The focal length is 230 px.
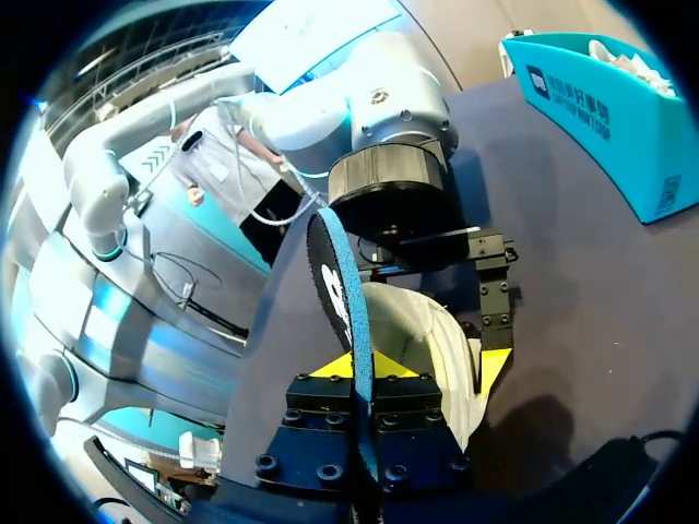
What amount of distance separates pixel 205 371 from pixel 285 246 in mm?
467

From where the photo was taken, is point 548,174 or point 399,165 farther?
point 548,174

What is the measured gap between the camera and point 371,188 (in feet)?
0.324

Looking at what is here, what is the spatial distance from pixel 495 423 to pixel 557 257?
0.500ft

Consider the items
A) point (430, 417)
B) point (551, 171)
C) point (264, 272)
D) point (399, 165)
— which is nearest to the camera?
point (430, 417)

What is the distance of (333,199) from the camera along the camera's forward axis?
0.368ft

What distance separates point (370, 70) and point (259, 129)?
0.272m

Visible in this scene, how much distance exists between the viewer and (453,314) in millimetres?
199

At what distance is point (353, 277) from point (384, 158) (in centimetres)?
5.9

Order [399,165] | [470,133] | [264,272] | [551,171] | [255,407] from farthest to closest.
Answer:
[264,272]
[470,133]
[255,407]
[551,171]
[399,165]

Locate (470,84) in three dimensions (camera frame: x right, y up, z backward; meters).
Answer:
(0.785, 1.378, -1.172)

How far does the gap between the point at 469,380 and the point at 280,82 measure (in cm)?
185.7

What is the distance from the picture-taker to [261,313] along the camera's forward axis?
43.1 cm

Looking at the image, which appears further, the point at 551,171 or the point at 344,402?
the point at 551,171

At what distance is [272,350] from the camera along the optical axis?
13.45 inches

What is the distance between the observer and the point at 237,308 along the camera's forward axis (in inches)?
82.15

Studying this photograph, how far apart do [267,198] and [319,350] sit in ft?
3.922

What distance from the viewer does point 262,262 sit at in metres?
2.380

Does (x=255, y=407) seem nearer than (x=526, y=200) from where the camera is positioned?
No

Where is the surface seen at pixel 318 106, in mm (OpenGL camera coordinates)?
(-51, 177, -202)

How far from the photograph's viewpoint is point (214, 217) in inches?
76.64

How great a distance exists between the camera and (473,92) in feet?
1.400

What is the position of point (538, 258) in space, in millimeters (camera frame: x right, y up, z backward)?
(161, 10, -169)
